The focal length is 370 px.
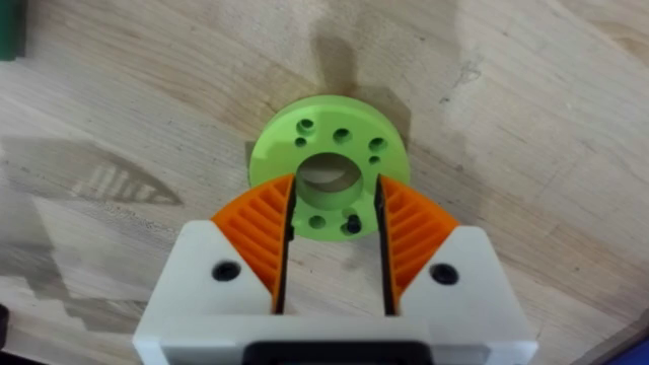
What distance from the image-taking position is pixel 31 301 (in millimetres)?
298

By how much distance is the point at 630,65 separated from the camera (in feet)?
0.61

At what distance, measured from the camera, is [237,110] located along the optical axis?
0.673 feet

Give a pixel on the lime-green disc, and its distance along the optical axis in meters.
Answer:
(329, 177), 0.220 meters

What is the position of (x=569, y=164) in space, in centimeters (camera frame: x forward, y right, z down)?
(21.6, 14.0, -0.7)

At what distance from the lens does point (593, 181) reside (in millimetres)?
222

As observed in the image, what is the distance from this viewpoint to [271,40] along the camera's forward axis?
185 millimetres

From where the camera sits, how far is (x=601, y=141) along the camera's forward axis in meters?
0.21

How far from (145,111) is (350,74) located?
11.6 cm

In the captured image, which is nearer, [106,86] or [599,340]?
[106,86]

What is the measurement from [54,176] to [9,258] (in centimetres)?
9.5

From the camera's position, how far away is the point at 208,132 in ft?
0.70

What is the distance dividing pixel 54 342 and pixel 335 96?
1.098ft

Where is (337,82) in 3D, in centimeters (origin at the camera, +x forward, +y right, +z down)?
(19.5, 0.4, -5.0)

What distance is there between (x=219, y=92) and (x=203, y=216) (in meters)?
0.09

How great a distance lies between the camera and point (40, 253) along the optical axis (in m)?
0.27

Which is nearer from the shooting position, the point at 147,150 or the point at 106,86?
the point at 106,86

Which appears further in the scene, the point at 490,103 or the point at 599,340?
the point at 599,340
